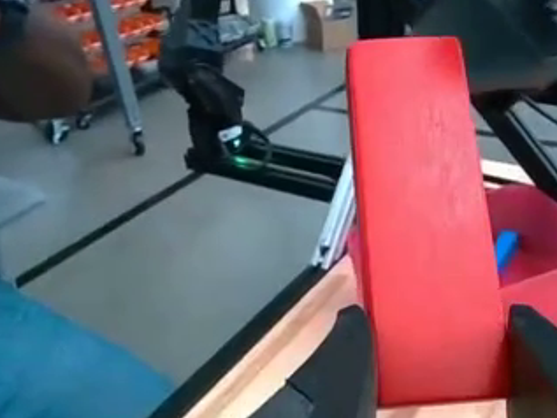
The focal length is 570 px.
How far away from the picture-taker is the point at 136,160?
111.84 inches

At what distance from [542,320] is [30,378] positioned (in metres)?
0.762

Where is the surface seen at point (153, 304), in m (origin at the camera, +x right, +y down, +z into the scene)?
(-0.379, 0.301, 1.836)

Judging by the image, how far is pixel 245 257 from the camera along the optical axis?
2.008 metres

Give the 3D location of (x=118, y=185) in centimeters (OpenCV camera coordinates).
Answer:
(-68.1, -9.8, 262.5)

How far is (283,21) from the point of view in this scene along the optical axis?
430.0 centimetres

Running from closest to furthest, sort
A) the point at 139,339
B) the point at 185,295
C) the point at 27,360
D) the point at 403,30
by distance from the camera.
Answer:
the point at 403,30
the point at 27,360
the point at 139,339
the point at 185,295

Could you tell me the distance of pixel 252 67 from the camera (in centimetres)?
405.2

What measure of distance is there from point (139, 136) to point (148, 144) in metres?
0.098

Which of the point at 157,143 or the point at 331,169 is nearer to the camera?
the point at 331,169

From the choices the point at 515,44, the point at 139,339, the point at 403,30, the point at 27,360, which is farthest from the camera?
the point at 139,339

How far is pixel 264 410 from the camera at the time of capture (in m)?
0.068

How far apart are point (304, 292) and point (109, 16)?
2.485m

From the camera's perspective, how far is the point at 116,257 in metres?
2.102

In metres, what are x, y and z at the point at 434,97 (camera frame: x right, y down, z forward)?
(0.032, -0.023, 0.114)

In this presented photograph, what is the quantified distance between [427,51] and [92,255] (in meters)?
2.134

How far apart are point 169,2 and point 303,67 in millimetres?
919

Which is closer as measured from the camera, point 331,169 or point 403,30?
point 403,30

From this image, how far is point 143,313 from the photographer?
1.797m

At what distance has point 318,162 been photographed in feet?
2.251

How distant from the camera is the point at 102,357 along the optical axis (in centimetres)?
79.4

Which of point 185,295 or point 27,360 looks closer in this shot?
point 27,360

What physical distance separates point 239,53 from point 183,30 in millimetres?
3817
